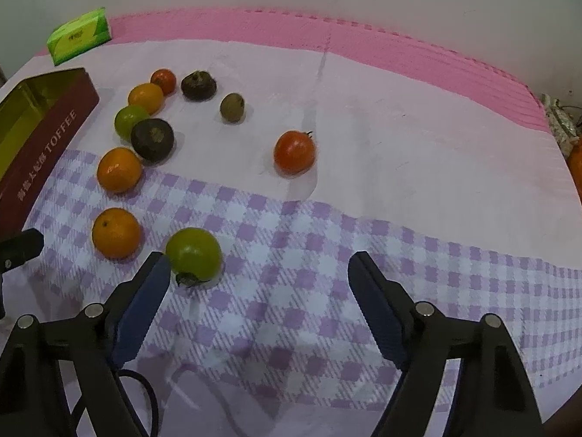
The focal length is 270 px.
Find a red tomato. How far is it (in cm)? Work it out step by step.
Pixel: (293, 151)
Edge pixels: (293, 130), (296, 175)
Apparent size = sqrt((296 - 293)**2 + (175 - 130)**2) = 45 px
Physical size ~ 3.6 cm
Distance from the camera = focal length * physical size / apparent size = 270 * 3.6 / 45 = 21.6 cm
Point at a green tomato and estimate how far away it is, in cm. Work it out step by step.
Pixel: (193, 254)
Edge pixels: (183, 228), (206, 282)
Apparent size = sqrt((206 - 183)**2 + (282 - 228)**2) = 59 px
Physical size ~ 3.5 cm
Distance from the camera = focal length * physical size / apparent size = 270 * 3.5 / 59 = 16.0 cm
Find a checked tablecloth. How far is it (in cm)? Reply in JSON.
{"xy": [304, 234], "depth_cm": 18.0}
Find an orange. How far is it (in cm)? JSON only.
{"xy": [117, 232], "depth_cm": 15.7}
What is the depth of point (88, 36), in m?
0.366
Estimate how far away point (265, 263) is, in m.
0.172
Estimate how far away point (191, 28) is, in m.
0.386
